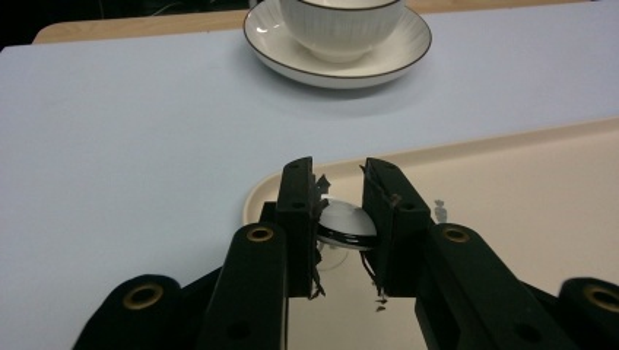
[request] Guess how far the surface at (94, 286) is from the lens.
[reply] The picture puts the surface at (94, 286) at a depth of 17.2 centimeters.
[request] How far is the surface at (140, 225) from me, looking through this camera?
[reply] The distance between the camera and the surface at (140, 225) comes out to 19.7 centimeters.
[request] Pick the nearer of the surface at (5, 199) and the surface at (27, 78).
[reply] Of the surface at (5, 199) and the surface at (27, 78), nearest the camera position is the surface at (5, 199).
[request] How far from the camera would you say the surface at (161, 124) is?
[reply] The depth of the surface at (161, 124) is 25.6 centimeters.
